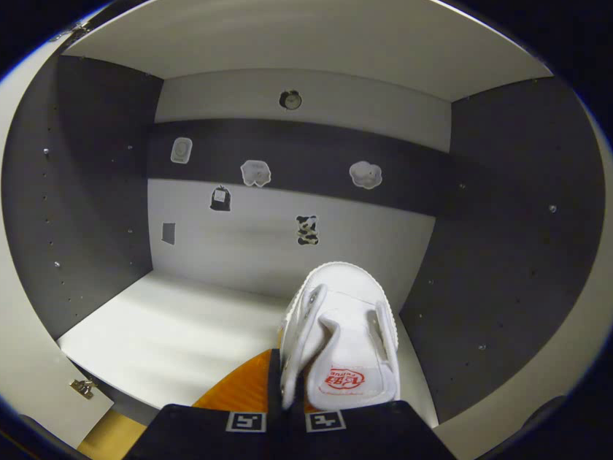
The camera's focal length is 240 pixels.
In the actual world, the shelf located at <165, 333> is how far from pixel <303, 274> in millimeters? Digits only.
236
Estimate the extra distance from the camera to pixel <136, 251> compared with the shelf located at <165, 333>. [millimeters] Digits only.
93
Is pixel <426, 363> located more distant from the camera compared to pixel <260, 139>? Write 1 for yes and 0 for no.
0
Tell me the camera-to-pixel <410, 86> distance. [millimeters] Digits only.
275
